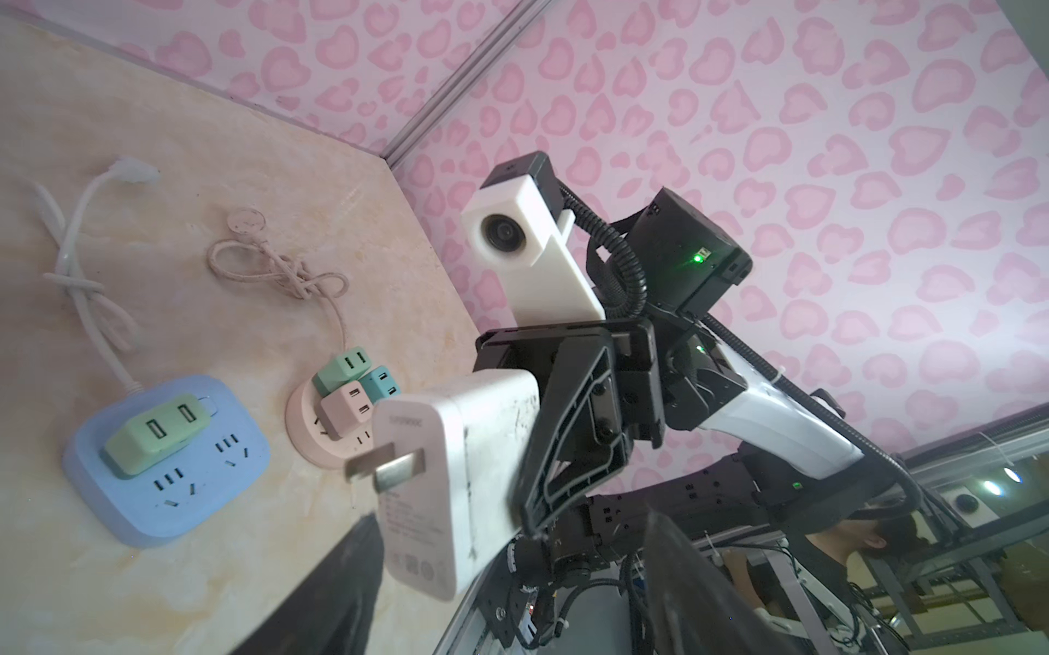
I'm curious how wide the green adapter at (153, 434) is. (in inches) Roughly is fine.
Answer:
About 1 inch
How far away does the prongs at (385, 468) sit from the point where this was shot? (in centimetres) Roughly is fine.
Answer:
About 10 centimetres
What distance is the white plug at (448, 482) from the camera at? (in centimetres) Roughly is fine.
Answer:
About 10 centimetres
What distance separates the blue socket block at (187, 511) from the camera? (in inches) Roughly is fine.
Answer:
About 10 inches
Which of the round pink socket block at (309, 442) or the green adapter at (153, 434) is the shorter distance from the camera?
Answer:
The green adapter
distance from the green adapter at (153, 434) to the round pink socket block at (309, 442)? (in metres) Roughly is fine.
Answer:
About 0.14 metres
